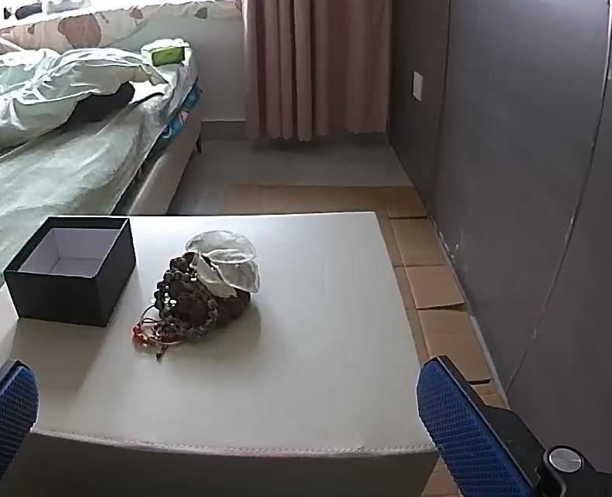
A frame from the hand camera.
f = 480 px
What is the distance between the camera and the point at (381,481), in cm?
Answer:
33.4
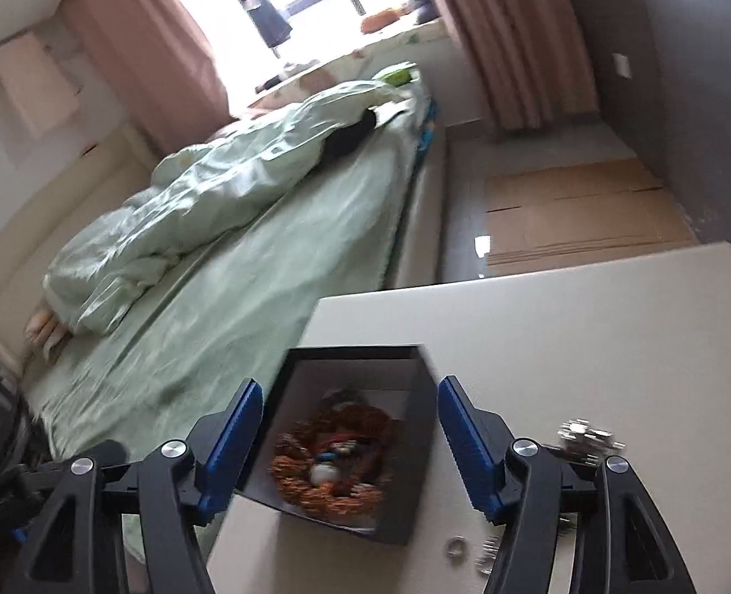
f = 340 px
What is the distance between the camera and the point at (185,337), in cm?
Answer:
45.5
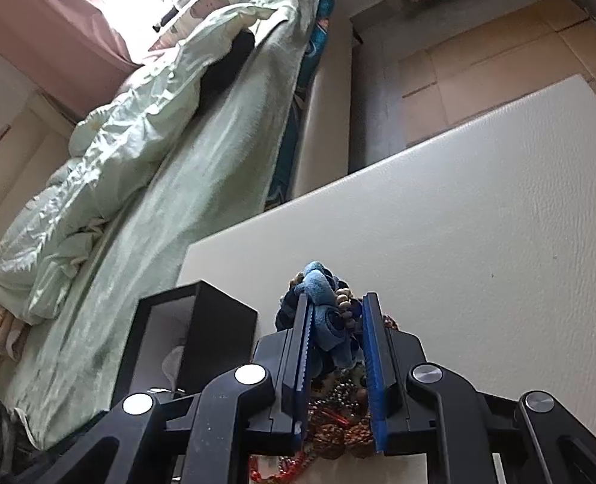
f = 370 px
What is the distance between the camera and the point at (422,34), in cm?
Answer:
120.2
